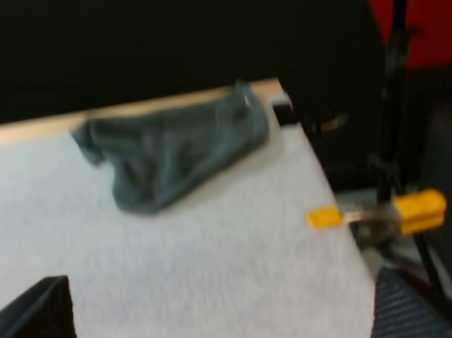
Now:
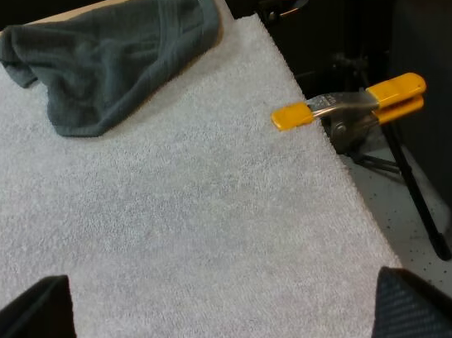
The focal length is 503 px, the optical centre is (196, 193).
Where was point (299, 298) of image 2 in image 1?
out of view
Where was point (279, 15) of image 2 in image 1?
[320, 130]
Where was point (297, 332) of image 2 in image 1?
out of view
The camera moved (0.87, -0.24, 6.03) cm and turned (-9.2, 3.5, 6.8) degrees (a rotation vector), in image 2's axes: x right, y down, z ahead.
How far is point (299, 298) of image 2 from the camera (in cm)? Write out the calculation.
Same point in image 1: out of view, so can't triangulate
Depth ≈ 30.2 cm
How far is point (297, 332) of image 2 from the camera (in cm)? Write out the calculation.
Same point in image 1: out of view, so can't triangulate
Depth ≈ 28.9 cm
